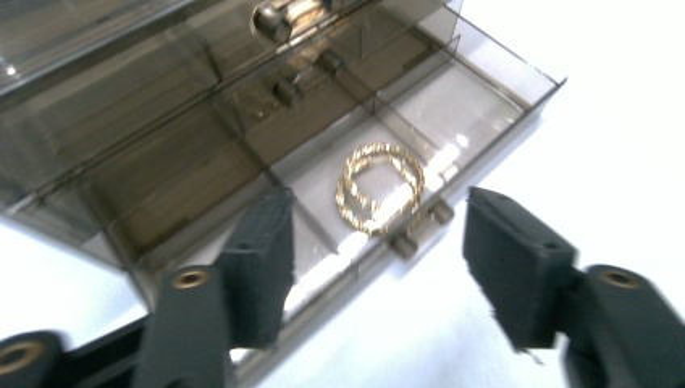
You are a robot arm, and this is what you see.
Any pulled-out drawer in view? yes
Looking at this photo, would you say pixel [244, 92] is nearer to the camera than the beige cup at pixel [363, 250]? I don't see the beige cup anywhere in the frame.
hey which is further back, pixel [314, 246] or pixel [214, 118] pixel [314, 246]
